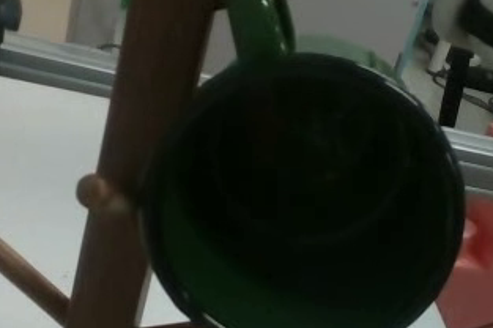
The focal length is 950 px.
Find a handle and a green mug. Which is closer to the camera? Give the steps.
Handle: at (257, 13), depth ≈ 25.7 cm
Green mug: at (303, 194), depth ≈ 35.4 cm
Compare the depths: 25.7 < 35.4
Closer to the camera: handle
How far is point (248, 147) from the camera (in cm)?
34.6
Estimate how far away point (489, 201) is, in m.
1.322
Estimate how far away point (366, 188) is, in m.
0.348
